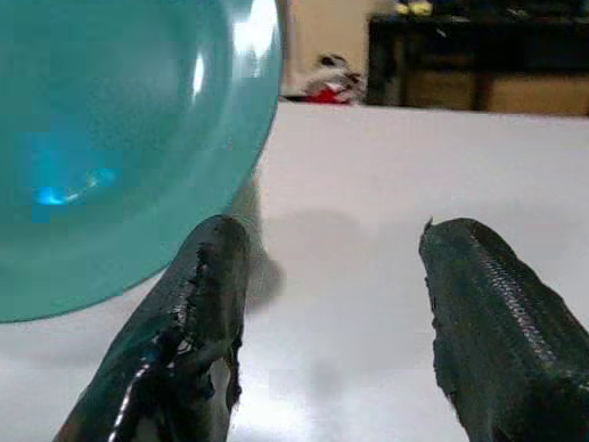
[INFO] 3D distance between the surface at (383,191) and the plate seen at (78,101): 35.1 cm.
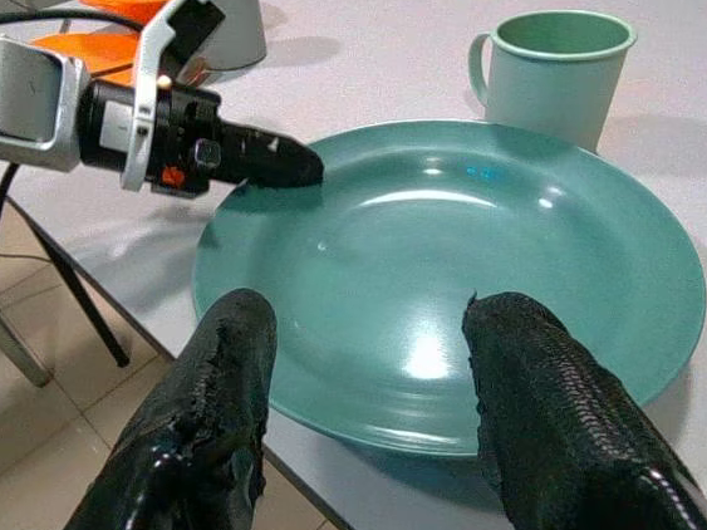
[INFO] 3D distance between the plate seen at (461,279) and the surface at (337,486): 12.2 cm.
